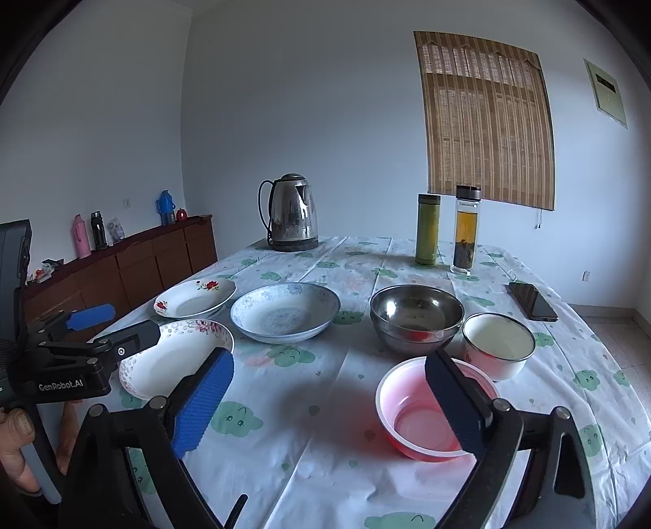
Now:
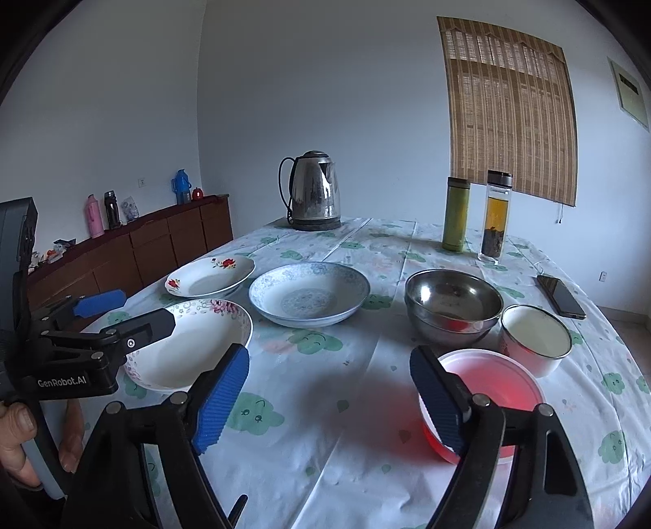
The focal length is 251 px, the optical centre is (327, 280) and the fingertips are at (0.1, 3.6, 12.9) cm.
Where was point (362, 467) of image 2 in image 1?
[332, 463]
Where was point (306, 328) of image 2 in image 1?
[282, 343]
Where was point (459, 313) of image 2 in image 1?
[423, 324]
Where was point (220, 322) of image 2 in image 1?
[205, 340]
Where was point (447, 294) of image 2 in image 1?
[412, 307]
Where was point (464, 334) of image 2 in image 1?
[425, 343]
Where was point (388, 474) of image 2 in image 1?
[354, 468]
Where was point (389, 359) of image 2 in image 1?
[357, 368]
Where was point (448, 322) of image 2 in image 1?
[410, 333]
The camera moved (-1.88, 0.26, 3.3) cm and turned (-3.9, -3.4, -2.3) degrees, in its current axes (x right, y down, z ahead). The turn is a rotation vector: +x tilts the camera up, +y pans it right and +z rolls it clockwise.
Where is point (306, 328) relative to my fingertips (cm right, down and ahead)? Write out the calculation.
In image 1: (282, 343)
Lens distortion: too large to triangulate
Estimated depth: about 30.2 cm
Right of the camera: about -2.7 cm
Down from the camera: about 5.9 cm
From the fingertips = (right, down, depth) - fingertips = (-2.7, 5.9, 30.2) - (0.1, 3.6, 12.9) = (-2.8, 2.3, 17.3) cm
Would the fingertips close on that exact spot? no
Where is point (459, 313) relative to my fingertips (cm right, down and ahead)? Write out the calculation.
In image 1: (423, 324)
Lens distortion: too large to triangulate
Estimated depth: about 28.3 cm
Right of the camera: about 16.6 cm
Down from the camera: about 4.2 cm
From the fingertips = (right, down, depth) - fingertips = (16.6, 4.2, 28.3) - (0.1, 3.6, 12.9) = (16.5, 0.6, 15.4) cm
Would the fingertips close on that exact spot? no
